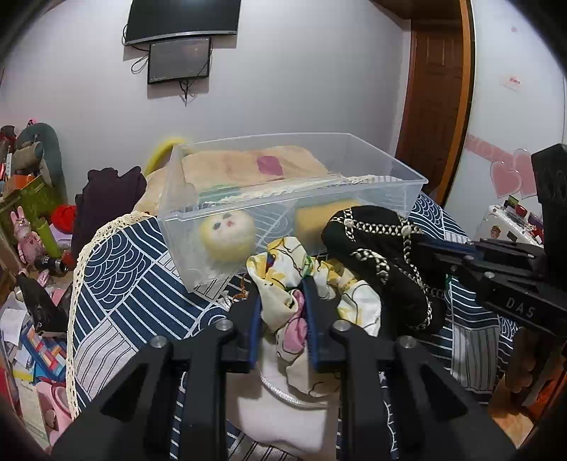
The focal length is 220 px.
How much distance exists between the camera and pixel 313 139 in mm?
289

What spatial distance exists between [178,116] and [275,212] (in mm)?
1413

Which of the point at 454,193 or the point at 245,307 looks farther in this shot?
the point at 454,193

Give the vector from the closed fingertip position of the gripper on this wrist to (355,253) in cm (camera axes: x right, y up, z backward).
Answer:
(4.3, 2.0, 0.4)

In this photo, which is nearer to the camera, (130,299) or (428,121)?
(130,299)

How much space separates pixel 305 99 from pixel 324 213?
161.1cm

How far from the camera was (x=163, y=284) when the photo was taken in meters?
0.165

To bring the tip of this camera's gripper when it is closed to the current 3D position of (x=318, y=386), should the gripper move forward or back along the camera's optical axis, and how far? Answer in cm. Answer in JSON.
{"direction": "back", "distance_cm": 5.2}

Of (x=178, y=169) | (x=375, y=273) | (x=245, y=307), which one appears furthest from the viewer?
(x=178, y=169)

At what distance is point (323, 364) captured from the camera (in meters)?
0.064

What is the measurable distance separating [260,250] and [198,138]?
1413 mm

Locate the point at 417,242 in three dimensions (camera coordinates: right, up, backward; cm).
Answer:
(10.1, -0.9, -14.2)

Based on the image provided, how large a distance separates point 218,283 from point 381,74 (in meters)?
2.243

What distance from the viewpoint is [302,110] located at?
4.881 feet

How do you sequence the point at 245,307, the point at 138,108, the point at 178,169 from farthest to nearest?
the point at 138,108 > the point at 178,169 > the point at 245,307

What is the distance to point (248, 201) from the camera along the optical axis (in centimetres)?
13.6

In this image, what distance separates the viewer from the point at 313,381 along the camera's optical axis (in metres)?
0.080

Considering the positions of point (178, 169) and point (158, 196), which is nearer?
point (178, 169)

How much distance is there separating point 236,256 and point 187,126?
4.599 feet

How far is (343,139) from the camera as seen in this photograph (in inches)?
11.96

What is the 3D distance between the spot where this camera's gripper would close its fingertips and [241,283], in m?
0.054

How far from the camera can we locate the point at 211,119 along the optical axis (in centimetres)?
126.9

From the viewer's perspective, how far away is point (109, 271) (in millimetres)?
161

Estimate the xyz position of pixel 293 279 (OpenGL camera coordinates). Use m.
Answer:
(0.005, -0.025, -0.109)

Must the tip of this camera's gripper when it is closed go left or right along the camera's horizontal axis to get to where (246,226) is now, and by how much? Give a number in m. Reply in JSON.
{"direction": "left", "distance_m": 0.025}

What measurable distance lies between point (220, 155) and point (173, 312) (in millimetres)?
191

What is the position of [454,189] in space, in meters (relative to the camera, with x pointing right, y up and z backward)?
(1.043, 0.246, -1.021)
